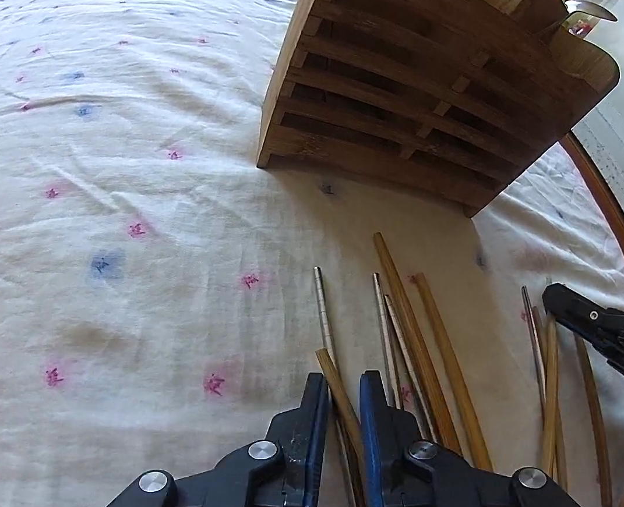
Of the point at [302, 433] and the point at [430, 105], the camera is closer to the point at [302, 433].
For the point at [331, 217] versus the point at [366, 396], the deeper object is the point at [331, 217].
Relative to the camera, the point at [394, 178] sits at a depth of 188 mm.
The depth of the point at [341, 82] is 135 mm.
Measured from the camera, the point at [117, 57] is 186 mm away.
